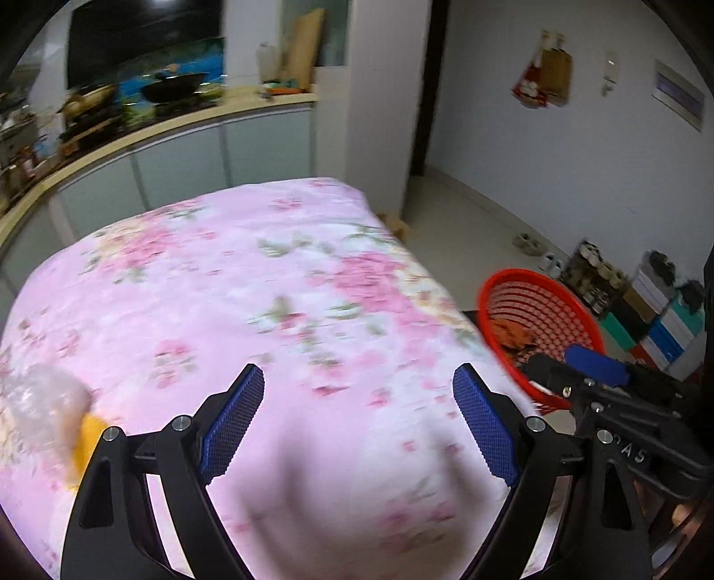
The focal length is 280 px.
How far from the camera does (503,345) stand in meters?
0.347

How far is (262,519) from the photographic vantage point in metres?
0.123

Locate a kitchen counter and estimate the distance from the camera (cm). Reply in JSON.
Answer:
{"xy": [156, 130], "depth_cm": 64.9}

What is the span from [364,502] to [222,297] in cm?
21.5

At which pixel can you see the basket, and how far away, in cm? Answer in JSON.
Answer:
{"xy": [558, 312], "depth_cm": 33.1}

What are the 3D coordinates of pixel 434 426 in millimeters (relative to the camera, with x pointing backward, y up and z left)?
(-173, -92, -55)

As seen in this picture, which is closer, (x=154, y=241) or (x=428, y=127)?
(x=154, y=241)

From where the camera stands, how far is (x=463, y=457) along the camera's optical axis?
15.5 centimetres

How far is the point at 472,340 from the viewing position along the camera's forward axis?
0.227m

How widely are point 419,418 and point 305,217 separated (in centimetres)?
27.4

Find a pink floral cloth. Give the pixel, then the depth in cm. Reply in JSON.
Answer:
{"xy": [268, 277], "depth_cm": 26.7}

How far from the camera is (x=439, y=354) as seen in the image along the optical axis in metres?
0.214

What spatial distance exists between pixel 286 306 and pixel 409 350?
0.374ft

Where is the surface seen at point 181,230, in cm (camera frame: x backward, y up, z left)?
(-31.0, 8.9, 23.5)

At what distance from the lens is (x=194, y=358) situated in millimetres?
197

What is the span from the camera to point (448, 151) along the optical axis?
2017 mm

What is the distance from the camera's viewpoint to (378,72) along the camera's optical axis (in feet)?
2.314

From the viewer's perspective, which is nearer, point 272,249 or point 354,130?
point 272,249

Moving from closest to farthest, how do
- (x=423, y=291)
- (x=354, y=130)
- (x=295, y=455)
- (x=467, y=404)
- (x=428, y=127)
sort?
(x=467, y=404), (x=295, y=455), (x=423, y=291), (x=354, y=130), (x=428, y=127)

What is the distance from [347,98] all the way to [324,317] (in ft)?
2.797
